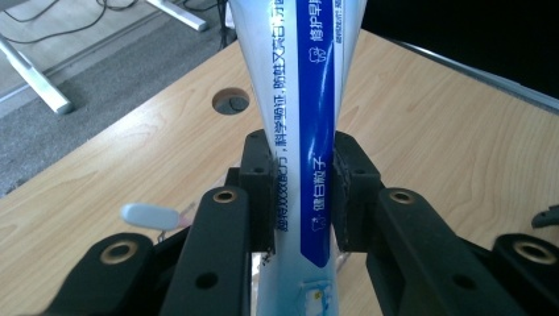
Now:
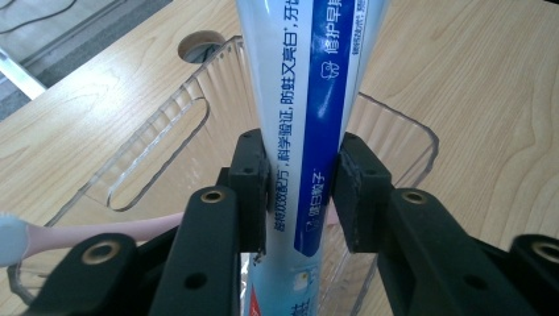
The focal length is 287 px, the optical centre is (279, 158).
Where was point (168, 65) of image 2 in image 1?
[204, 113]
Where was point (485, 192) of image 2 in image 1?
hidden
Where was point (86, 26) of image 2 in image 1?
[107, 43]
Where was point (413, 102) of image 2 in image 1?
[387, 160]
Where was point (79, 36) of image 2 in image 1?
[100, 51]
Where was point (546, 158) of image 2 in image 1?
[477, 212]
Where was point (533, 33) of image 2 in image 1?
[481, 114]
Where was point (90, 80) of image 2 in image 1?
[143, 121]
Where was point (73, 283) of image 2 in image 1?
on the gripper
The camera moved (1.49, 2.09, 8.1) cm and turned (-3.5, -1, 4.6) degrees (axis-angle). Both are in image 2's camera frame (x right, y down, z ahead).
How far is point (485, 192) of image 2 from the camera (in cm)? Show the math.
Same point in image 1: hidden, so can't triangulate
Depth ≈ 20.0 cm
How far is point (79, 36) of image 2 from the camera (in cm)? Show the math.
Same point in image 1: (100, 51)
Lens distortion: small
With the camera's turn undone = (100, 51) rotated by (3.5, 1, -4.6) degrees = (94, 47)
Parallax in x = 94 − 79 = 15 px
Pixels from centre = 94 − 279 = -185 px
Depth = (focal length × move right − pixels from centre × move ahead) / parallax = (287 × 1.49 − (-185) × 8.1) / 15 = (427.63 − (-1498.5)) / 15 = 1926.13 / 15 = 128.4 cm
